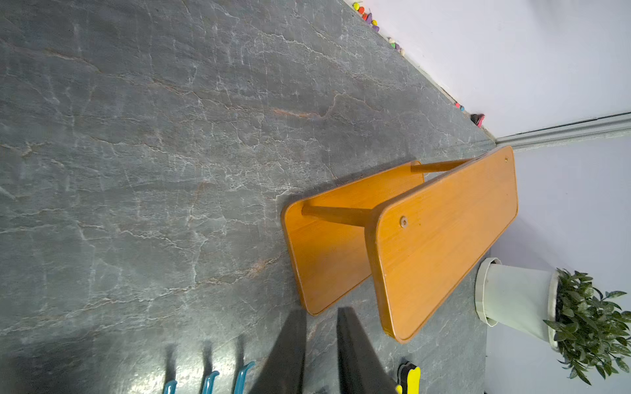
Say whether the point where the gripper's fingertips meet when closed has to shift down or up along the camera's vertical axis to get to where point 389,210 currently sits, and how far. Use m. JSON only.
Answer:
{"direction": "up", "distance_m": 0.040}

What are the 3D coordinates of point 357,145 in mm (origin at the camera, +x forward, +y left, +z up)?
(332, -60, 69)

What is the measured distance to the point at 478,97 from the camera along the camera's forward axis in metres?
0.54

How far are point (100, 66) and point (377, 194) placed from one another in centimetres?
32.8

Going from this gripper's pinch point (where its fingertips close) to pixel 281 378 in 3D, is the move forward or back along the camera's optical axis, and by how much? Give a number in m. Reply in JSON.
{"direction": "back", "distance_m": 0.037}

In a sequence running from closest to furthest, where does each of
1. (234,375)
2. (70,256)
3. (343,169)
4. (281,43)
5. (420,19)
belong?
1. (70,256)
2. (234,375)
3. (281,43)
4. (343,169)
5. (420,19)

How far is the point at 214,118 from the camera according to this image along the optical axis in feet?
0.73

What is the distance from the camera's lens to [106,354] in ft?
0.57

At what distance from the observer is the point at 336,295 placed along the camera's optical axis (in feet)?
0.97

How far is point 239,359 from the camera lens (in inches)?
9.04

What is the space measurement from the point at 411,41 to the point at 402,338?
0.46 metres

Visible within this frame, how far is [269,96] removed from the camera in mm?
255

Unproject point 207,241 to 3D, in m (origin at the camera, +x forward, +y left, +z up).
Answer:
(0.216, 0.107, -0.043)

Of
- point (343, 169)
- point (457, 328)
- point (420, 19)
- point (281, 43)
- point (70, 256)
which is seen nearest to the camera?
point (70, 256)

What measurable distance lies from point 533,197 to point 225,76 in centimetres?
83.5

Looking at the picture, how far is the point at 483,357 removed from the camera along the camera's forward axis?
588 millimetres

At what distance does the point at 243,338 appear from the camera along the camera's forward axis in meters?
0.23

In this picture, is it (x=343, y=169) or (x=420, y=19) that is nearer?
(x=343, y=169)

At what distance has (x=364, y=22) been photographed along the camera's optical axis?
1.143ft

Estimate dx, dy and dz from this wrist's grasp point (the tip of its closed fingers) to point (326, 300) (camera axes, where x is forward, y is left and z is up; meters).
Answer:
(0.191, -0.012, -0.078)

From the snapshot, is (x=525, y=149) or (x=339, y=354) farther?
(x=525, y=149)

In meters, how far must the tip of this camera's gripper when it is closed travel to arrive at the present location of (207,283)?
0.16

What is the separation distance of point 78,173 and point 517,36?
2.012 feet

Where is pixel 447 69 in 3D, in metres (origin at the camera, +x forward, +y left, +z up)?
(0.467, -0.273, 0.247)

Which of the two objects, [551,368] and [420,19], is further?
[551,368]

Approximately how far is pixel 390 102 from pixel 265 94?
8.98 inches

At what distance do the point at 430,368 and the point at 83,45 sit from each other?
0.65m
